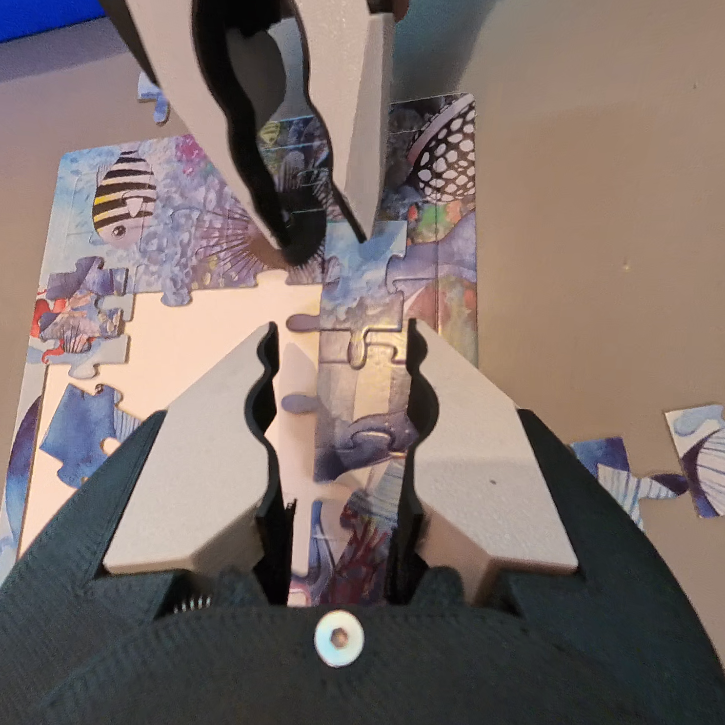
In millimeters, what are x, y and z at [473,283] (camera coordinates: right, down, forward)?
(43, -31, 157)

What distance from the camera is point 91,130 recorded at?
0.684 ft

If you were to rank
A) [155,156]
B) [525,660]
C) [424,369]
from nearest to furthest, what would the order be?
[525,660]
[424,369]
[155,156]

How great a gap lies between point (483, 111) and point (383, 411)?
132 millimetres

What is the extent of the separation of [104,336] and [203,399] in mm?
125

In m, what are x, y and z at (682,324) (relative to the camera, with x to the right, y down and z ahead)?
(0.110, -0.013, 0.142)

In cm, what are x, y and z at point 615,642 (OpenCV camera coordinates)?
(3.4, 3.7, 5.4)

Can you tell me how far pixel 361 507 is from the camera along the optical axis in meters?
0.149

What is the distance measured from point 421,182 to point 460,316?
0.061m

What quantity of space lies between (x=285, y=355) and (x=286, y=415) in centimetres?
2.6

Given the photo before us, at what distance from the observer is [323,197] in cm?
17.5

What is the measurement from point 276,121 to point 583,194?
139mm

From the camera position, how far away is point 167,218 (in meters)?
0.189

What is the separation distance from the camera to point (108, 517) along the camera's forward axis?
65 mm

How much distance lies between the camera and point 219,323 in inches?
6.86

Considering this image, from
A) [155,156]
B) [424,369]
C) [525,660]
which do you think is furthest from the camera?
[155,156]

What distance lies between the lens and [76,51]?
0.724 ft

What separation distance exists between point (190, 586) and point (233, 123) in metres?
0.132

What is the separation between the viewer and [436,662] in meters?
0.047

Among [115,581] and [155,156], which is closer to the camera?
[115,581]

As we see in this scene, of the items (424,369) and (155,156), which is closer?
(424,369)

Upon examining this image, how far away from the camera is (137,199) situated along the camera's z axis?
19.4cm
